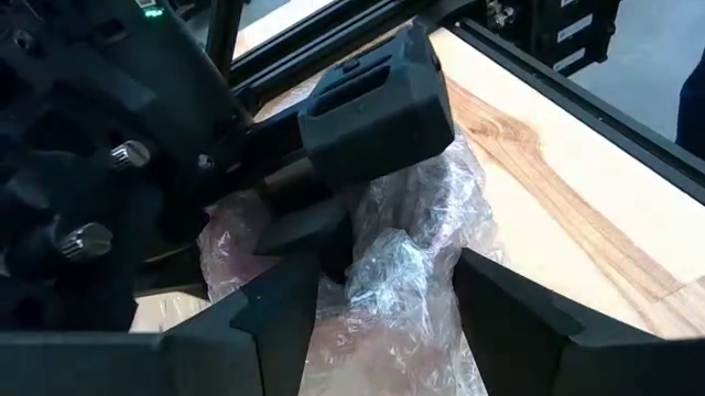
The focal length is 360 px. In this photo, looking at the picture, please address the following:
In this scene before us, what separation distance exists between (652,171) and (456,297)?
0.555ft

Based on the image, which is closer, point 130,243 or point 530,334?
point 530,334

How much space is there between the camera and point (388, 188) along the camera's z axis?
128 millimetres

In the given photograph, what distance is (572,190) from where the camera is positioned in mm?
202

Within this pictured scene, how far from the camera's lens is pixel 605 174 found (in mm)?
201

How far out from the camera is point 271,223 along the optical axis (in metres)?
0.130

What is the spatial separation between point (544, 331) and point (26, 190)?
0.362ft

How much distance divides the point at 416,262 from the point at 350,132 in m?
0.041

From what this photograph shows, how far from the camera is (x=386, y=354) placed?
0.103 m

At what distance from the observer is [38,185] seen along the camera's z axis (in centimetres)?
8.0

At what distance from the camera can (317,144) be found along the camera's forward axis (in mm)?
99

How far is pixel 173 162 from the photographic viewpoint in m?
0.111

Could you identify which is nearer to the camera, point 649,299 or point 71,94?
point 71,94

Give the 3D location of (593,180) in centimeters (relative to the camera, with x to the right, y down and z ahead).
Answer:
(13.5, -1.1, 20.1)

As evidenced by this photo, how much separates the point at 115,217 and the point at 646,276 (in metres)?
0.217

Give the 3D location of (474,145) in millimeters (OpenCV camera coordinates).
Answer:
(81, -38, 242)

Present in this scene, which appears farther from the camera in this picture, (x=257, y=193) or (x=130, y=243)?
(x=257, y=193)

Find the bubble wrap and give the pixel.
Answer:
(364, 259)
